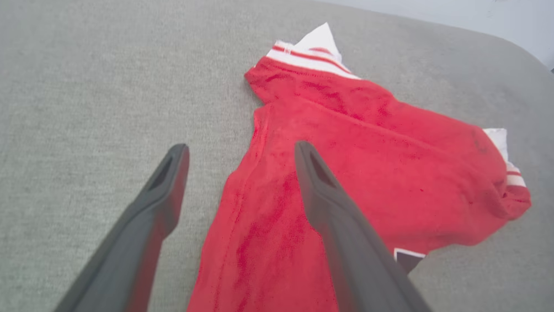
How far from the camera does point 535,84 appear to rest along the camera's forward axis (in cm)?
45.2

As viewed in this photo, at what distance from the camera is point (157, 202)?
75 mm

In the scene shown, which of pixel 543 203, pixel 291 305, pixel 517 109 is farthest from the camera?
pixel 517 109

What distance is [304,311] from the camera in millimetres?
159

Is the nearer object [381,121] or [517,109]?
[381,121]

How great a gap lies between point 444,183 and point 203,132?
186 millimetres

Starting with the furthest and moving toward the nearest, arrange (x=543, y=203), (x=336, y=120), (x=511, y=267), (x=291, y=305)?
1. (x=543, y=203)
2. (x=511, y=267)
3. (x=336, y=120)
4. (x=291, y=305)

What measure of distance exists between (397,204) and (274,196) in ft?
0.277

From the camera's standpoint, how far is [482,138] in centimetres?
22.1

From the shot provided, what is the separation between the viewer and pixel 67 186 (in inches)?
6.92

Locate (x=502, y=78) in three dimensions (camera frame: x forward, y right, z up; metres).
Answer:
(0.420, 0.344, 0.118)

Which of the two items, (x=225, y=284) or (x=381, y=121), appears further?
(x=381, y=121)

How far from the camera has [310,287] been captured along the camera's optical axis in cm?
16.3

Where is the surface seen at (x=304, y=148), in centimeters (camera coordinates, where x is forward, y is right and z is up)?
(10.0, 1.0, 0.3)

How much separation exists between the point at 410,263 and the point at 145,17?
0.350 m

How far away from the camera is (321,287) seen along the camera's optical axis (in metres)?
0.165

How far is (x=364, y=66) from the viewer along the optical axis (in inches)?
12.99

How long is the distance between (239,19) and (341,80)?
183 mm

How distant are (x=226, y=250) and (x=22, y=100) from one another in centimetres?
20.2

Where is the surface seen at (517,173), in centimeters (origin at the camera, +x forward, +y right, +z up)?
(25.0, 21.2, -1.5)

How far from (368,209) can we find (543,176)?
278 millimetres

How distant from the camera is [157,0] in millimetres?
309

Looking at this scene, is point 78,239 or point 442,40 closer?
point 78,239
